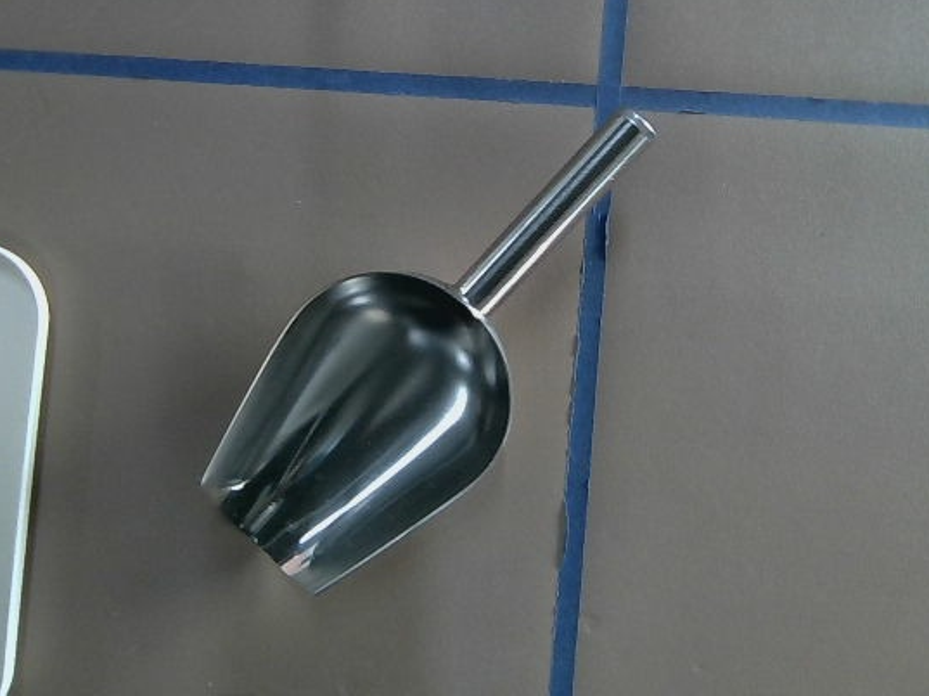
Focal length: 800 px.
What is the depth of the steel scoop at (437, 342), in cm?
33.0
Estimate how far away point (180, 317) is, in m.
0.366
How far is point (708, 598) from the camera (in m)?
0.348
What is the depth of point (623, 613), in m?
0.350
